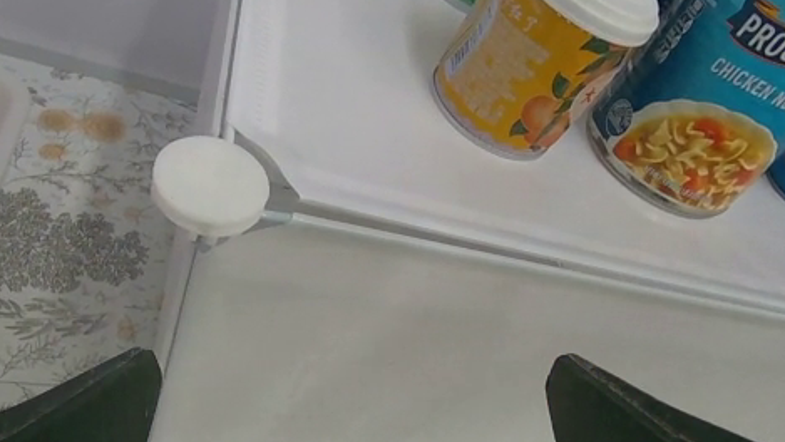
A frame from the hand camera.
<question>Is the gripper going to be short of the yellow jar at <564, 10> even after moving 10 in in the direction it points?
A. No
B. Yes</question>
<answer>A. No</answer>
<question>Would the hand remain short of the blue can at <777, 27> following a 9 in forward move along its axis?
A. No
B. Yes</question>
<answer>A. No</answer>
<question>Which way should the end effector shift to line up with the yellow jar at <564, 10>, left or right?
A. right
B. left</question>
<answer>A. right</answer>
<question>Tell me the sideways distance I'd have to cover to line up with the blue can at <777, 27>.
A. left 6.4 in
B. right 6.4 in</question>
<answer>B. right 6.4 in</answer>
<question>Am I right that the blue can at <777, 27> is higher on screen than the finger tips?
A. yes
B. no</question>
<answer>A. yes</answer>
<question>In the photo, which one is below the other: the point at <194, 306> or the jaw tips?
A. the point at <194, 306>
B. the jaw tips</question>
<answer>B. the jaw tips</answer>
